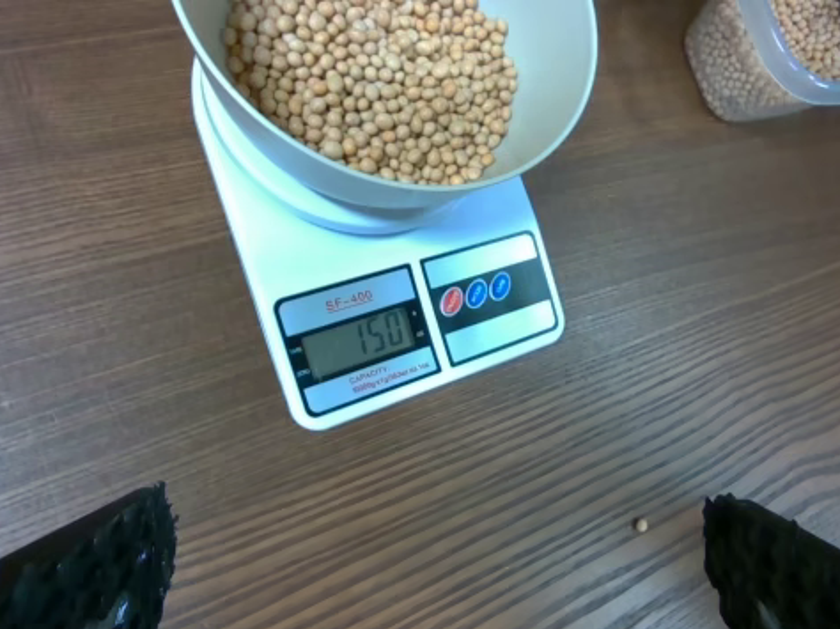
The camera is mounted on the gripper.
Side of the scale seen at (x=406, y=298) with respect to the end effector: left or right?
Left
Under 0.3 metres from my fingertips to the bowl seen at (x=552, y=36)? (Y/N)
Y
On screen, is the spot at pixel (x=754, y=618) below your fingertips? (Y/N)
Y
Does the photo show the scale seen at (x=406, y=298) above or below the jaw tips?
Above
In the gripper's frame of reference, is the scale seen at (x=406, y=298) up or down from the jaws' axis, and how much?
41 millimetres down
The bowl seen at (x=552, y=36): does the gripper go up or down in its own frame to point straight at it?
Up
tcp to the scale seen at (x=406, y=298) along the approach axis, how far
Roughly 184 millimetres
